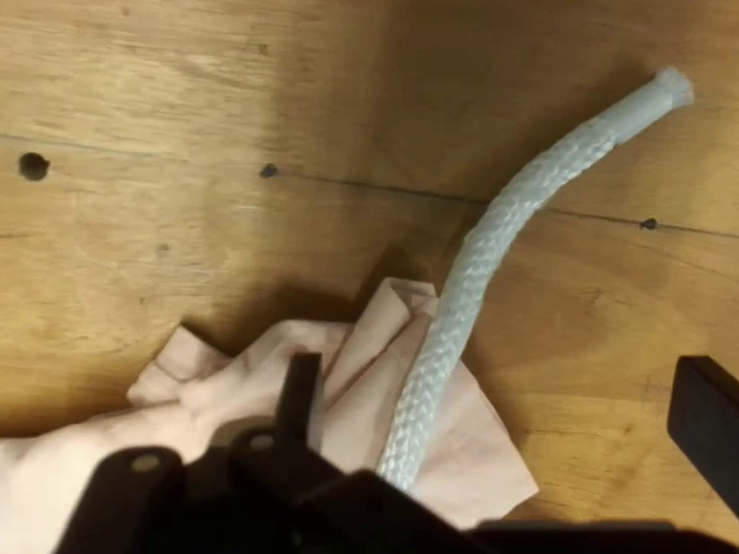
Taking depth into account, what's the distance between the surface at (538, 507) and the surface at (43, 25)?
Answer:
approximately 269 millimetres
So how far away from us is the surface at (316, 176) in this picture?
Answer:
approximately 232 millimetres
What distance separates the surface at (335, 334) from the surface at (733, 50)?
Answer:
approximately 174 millimetres
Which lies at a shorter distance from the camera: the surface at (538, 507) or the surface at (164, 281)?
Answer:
the surface at (164, 281)
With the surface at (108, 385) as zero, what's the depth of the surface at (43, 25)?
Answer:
approximately -42 millimetres
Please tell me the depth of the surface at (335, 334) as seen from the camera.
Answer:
approximately 233 millimetres
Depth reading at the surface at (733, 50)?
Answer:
approximately 232 millimetres
